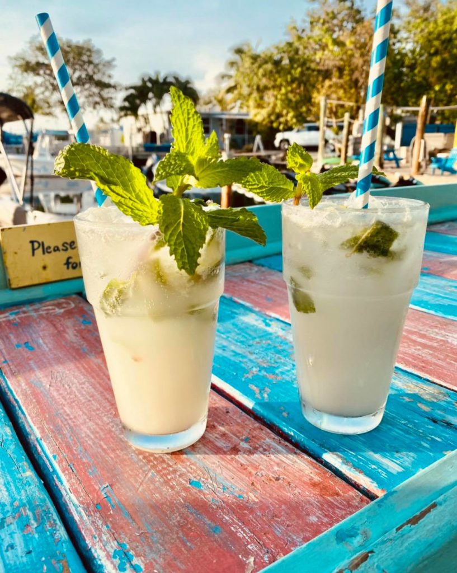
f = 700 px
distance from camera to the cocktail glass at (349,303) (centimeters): 41
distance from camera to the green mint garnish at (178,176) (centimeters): 39
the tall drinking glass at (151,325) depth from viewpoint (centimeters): 40
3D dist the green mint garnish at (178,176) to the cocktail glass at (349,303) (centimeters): 12
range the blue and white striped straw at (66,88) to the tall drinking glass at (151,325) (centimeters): 16
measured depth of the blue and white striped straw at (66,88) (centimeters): 44
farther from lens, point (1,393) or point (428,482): point (1,393)
